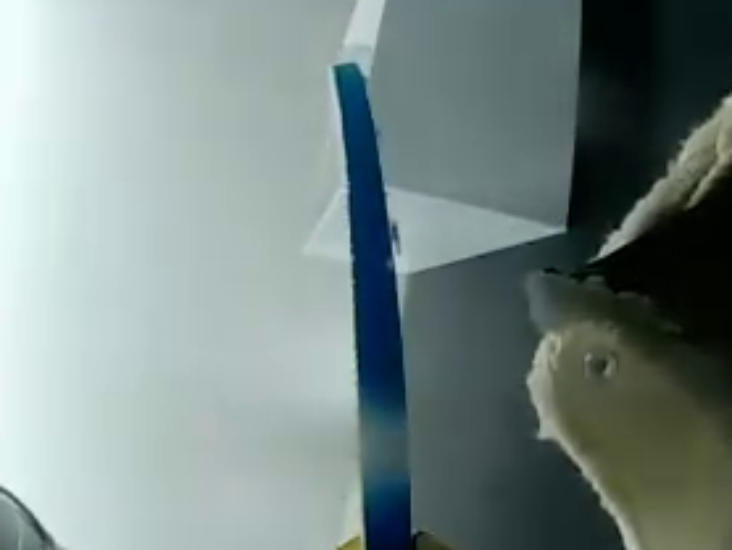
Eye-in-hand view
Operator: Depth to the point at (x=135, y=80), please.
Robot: ~1.43 metres
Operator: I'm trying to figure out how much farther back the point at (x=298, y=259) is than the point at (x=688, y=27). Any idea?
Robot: ~1.26 metres
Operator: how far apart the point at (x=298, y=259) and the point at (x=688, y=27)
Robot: ~1.31 metres
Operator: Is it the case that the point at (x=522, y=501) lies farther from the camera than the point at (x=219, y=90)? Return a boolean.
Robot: false
